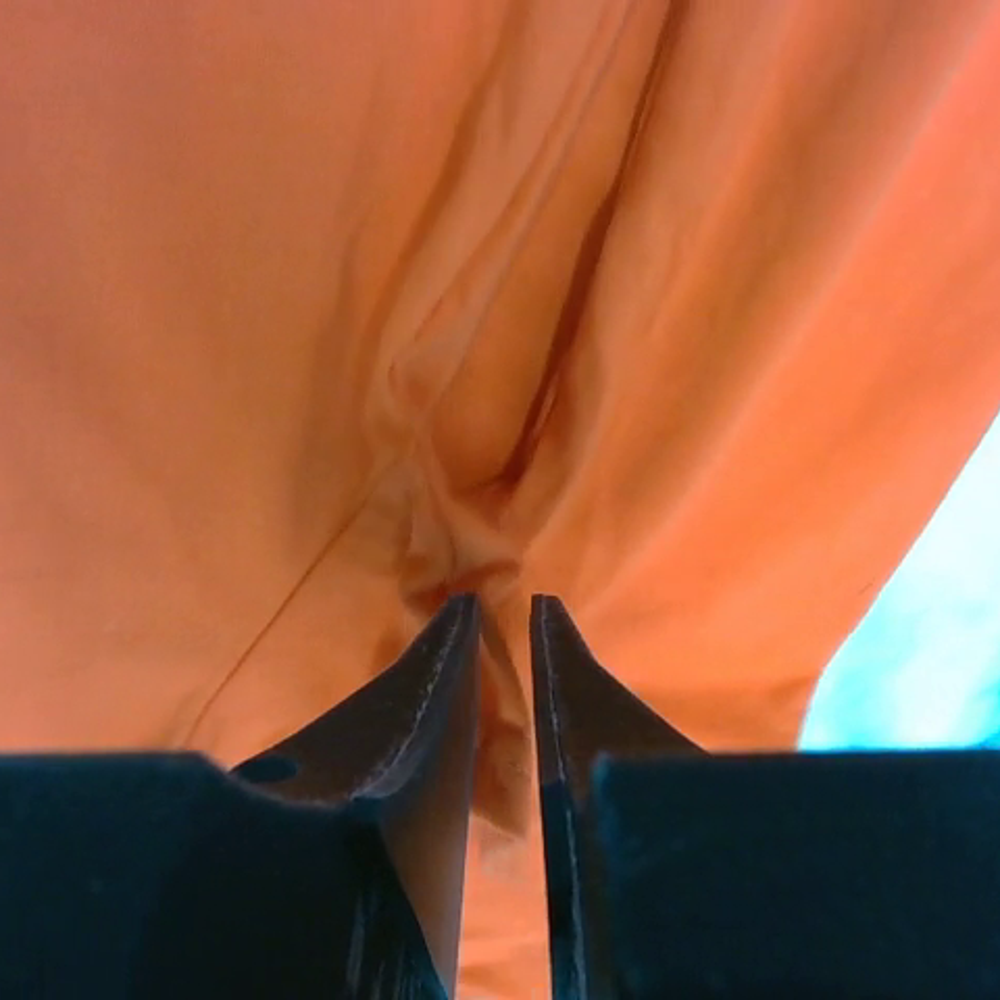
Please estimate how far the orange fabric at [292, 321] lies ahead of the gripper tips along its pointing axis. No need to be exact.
about 0.03 m
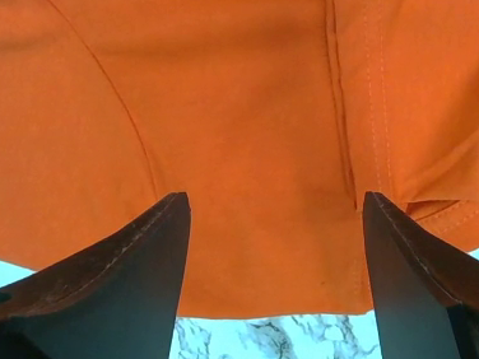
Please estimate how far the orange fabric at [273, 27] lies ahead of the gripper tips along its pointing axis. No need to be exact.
about 0.10 m
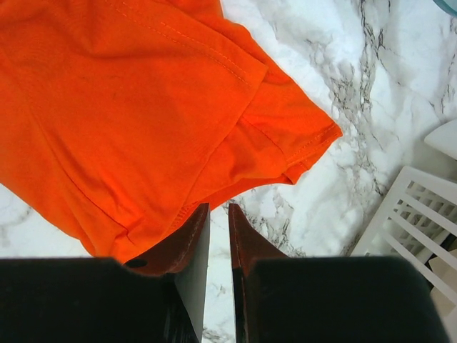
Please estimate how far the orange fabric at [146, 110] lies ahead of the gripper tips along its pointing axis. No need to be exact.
about 0.09 m
